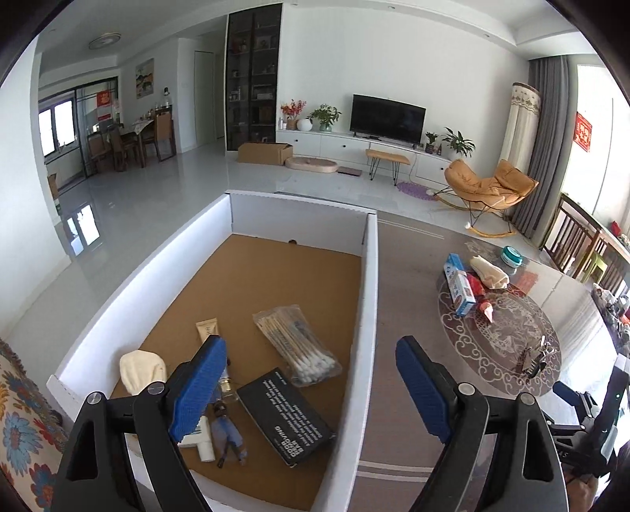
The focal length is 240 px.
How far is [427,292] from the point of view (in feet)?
1.402

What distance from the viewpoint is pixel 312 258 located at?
475 millimetres

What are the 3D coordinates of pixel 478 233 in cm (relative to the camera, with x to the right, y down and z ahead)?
(144.0, -33.7, 166.7)

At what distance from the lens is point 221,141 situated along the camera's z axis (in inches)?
163.91

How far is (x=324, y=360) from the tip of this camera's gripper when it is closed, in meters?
0.181

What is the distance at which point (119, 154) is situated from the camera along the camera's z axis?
294.7 cm

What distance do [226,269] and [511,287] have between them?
0.668 meters

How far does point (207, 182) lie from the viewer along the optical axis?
2.395 meters

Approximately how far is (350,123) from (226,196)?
2.844 metres

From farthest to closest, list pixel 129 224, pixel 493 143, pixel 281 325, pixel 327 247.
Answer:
1. pixel 493 143
2. pixel 129 224
3. pixel 327 247
4. pixel 281 325

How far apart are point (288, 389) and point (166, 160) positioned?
4.416m

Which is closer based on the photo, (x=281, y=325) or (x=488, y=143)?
(x=281, y=325)

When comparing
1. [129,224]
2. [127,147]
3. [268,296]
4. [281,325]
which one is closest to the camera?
[281,325]

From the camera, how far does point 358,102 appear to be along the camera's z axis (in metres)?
2.379

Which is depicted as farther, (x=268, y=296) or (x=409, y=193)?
(x=409, y=193)

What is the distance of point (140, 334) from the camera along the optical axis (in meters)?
0.283

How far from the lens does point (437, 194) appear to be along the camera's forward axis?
2.140 meters

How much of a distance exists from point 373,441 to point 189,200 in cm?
236.3

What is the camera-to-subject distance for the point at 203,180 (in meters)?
2.429

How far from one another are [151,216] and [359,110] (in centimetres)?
260.5

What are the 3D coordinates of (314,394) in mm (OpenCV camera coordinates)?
(8, 149, 272)

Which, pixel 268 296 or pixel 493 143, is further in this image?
pixel 493 143

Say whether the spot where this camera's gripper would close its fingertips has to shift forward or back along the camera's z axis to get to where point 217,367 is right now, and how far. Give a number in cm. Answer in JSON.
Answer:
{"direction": "back", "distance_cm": 3.5}

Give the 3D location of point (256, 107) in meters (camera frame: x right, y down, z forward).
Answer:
(-0.717, -2.261, 2.698)

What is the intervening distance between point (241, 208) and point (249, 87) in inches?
126.76

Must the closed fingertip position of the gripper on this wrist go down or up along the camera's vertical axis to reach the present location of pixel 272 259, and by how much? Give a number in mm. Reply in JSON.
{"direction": "up", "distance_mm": 62}

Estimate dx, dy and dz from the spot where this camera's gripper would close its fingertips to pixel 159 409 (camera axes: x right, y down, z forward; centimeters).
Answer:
(-4.8, 0.9, -7.2)
